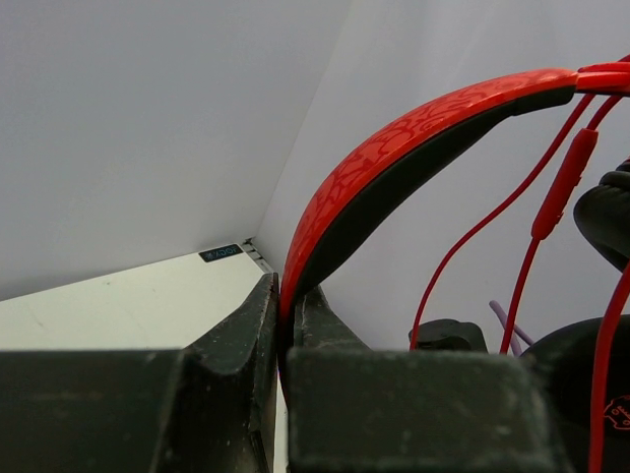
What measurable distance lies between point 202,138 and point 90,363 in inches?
28.16

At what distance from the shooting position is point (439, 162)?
0.339 feet

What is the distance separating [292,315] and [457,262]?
0.65 metres

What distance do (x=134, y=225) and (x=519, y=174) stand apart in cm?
66.0

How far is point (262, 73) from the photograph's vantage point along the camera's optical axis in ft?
2.30

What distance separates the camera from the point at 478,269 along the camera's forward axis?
0.69 metres

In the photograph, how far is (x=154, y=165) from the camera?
0.67 m

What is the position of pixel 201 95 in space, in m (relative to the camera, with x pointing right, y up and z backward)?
(-0.184, 0.229, -0.643)

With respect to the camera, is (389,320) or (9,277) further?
(389,320)

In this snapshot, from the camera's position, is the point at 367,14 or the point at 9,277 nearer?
the point at 9,277

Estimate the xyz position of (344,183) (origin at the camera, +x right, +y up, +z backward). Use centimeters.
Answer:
(0.8, 1.4, -10.5)

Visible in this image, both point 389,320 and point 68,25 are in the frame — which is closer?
point 68,25

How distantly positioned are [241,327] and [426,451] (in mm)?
69

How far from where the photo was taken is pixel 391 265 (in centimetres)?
79.7

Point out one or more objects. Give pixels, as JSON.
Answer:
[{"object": "thin red cable", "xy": [475, 228]}]

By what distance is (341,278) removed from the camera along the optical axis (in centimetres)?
88.0

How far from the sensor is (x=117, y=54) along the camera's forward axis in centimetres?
51.3

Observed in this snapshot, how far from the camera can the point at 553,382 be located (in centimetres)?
17.1
